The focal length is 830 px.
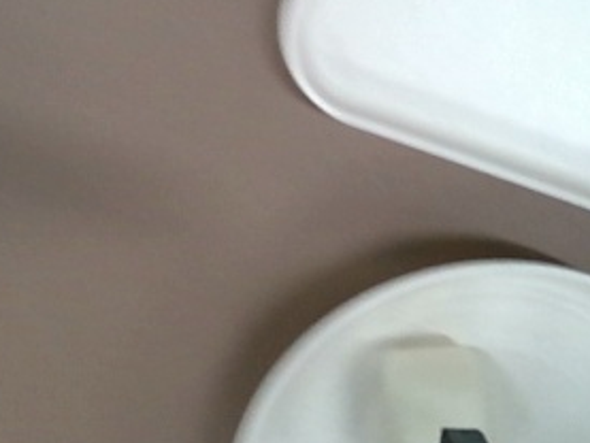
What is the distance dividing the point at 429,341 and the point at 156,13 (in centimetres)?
16.1

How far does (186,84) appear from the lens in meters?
0.300

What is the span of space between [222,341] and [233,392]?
2.2cm

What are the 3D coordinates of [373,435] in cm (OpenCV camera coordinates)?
(3.1, 8.4, 33.6)

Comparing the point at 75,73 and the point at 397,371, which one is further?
the point at 397,371

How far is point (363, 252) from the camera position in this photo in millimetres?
322

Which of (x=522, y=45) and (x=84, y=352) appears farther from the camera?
(x=84, y=352)

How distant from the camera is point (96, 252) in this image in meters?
0.316

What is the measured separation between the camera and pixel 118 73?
0.298m

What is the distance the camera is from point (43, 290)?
1.044 feet

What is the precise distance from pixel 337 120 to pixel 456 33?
5.3 centimetres

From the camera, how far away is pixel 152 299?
1.057 ft

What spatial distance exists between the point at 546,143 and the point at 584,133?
15mm

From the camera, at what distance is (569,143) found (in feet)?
1.023

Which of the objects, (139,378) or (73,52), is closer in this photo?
(73,52)

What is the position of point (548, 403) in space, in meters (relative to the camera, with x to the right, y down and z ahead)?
(0.100, 0.072, 0.340)

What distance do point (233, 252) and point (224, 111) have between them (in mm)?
55

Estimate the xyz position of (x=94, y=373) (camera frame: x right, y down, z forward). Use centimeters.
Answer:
(-8.0, 6.0, 32.9)

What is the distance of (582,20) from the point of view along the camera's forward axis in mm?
299

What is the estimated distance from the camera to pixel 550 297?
0.320 metres

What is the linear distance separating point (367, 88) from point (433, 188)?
4.7 centimetres
